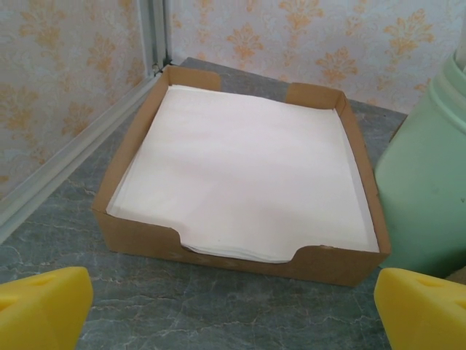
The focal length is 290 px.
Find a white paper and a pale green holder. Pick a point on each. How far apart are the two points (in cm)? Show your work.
White paper: at (253, 176), depth ≈ 25.1 cm
Pale green holder: at (421, 168), depth ≈ 18.9 cm
Difference across the image ≈ 10.8 cm
Depth difference = 25.1 − 18.9 = 6.2 cm
Distance = √(difference across the image² + depth difference²) = √(10.8² + 6.2²) = 12.5 cm
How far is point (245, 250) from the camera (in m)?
0.20
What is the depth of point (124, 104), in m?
0.40
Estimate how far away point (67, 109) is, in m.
0.36
